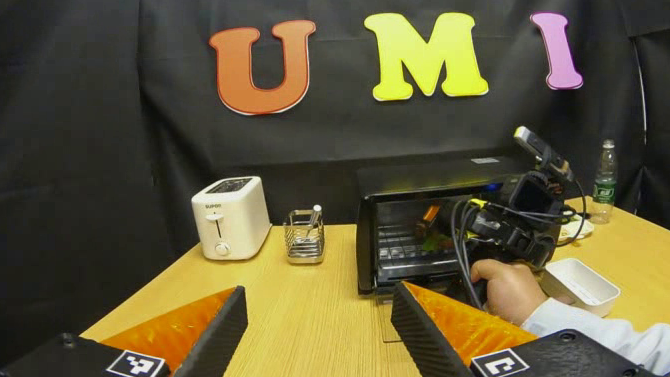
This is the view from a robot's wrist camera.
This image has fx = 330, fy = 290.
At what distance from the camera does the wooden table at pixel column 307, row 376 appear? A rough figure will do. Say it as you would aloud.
three hundred twelve millimetres
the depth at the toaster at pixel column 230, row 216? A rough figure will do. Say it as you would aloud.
five hundred ninety-four millimetres
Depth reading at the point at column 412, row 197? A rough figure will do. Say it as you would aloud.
four hundred twenty-nine millimetres
